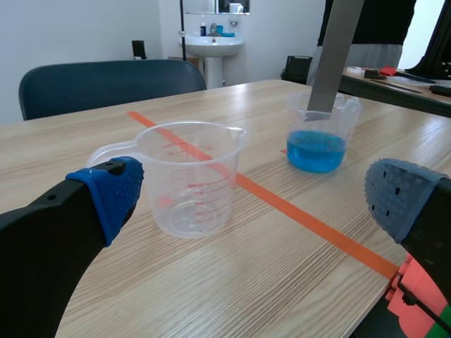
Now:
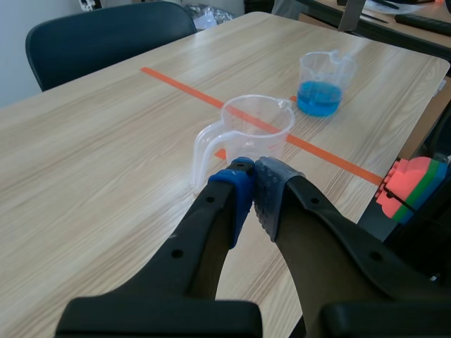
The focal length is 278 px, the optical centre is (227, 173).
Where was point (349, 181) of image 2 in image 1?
[337, 264]
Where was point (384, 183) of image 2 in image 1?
[399, 275]
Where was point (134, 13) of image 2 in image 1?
[145, 66]
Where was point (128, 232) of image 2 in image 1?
out of view
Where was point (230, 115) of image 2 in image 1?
[161, 143]
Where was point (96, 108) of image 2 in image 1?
[53, 139]
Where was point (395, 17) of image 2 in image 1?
[430, 88]
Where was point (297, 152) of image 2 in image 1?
[265, 212]
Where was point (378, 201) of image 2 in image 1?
[390, 307]
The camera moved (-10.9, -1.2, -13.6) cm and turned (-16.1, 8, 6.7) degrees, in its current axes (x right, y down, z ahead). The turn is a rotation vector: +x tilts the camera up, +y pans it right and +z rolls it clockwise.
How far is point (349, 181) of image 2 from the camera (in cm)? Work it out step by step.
Same point in image 1: (337, 264)
Lens distortion: small
Corrected for the turn = (337, 264) rotated by (16.1, -8, -6.7) degrees = (295, 171)
Disparity in x = 295 - 349 = -54 px
Pixels from centre = 295 - 227 = 68 px
Depth = (focal length × move right - pixels from centre × move ahead) / disparity = (278 × (-10.9) - 68 × (-13.6)) / (-54) = (-3030.2 - (-924.8)) / (-54) = -2105.4 / (-54) = 39.0 cm
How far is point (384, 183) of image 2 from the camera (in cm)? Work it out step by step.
Same point in image 1: (399, 275)
Lens distortion: small
Corrected for the turn = (399, 275) rotated by (16.1, -8, -6.7) degrees = (348, 173)
Disparity in x = 348 - 384 = -36 px
Pixels from centre = 348 - 227 = 121 px
Depth = (focal length × move right - pixels from centre × move ahead) / disparity = (278 × (-10.9) - 121 × (-13.6)) / (-36) = (-3030.2 - (-1645.6)) / (-36) = -1384.6 / (-36) = 38.5 cm
